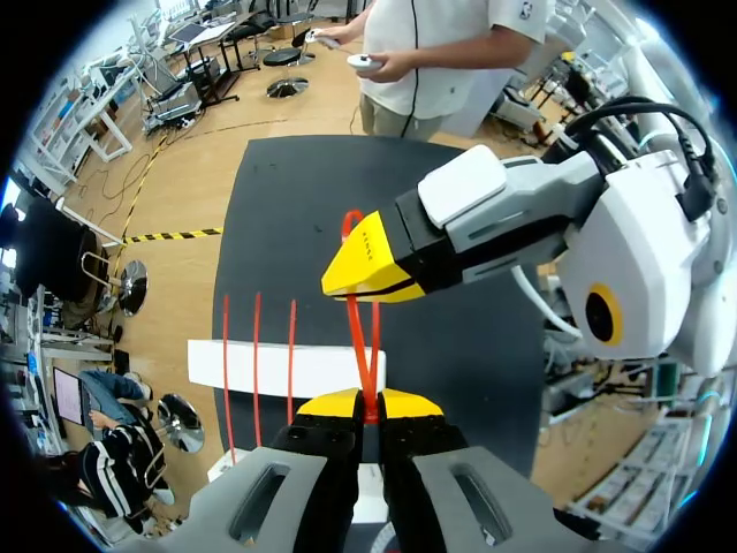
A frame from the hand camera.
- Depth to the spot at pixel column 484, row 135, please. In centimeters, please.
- approx. 162.0 centimeters
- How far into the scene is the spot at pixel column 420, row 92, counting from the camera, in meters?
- approx. 0.470 meters
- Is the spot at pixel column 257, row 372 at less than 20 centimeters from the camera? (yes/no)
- no
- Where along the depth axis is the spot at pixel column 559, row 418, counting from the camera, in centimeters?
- approx. 84.3 centimeters
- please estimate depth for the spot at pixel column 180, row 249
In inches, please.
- approx. 44.4 inches
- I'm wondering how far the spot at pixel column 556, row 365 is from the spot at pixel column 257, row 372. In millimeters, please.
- approx. 1379 millimeters
